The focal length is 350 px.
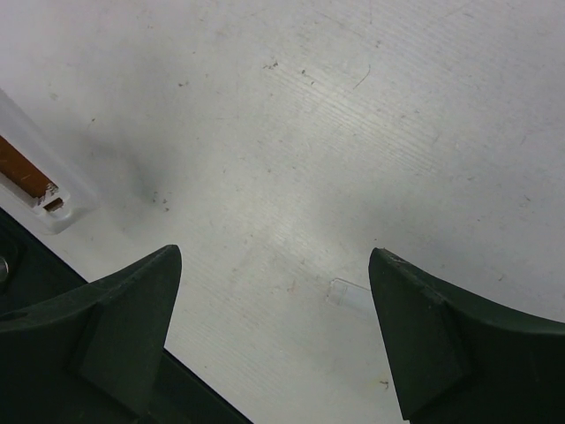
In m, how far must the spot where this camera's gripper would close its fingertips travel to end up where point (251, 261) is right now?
0.14

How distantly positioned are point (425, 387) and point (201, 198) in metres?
0.24

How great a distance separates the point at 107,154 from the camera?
1.061ft

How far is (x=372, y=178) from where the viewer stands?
0.26 meters

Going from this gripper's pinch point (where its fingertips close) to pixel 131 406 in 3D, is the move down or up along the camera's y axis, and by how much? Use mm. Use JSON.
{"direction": "down", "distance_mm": 38}

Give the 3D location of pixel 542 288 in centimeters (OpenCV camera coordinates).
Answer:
(17.6, 5.2, 23.0)

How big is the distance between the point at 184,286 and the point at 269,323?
8.4 centimetres

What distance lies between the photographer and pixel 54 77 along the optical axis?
33.4 cm

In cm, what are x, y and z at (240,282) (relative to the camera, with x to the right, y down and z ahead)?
(-3.4, 6.0, 29.5)

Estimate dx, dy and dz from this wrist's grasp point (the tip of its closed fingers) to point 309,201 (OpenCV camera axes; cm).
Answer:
(2.5, -2.6, 12.2)

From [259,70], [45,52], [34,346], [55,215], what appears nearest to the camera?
[34,346]

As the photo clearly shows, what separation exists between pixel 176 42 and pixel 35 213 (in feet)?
0.57

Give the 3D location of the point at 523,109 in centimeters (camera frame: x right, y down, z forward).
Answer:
(15.9, -6.6, 22.5)

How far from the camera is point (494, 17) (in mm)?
225

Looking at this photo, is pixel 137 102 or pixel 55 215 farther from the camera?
pixel 137 102

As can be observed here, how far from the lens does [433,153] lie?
243 millimetres

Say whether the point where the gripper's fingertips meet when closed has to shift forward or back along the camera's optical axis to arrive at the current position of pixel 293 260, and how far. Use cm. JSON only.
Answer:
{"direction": "forward", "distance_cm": 13.0}

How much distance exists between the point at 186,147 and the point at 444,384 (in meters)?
0.27

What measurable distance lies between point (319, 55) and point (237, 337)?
0.24m

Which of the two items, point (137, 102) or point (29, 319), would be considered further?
point (137, 102)

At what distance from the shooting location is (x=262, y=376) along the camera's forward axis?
0.972 feet

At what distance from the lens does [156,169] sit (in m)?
0.31

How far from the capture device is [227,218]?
0.29 meters

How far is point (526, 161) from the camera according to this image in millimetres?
227

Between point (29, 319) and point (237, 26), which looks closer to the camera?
point (29, 319)

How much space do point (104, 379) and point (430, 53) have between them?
26.0 cm

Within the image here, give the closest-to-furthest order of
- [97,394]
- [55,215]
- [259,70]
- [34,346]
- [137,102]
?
[34,346]
[97,394]
[55,215]
[259,70]
[137,102]
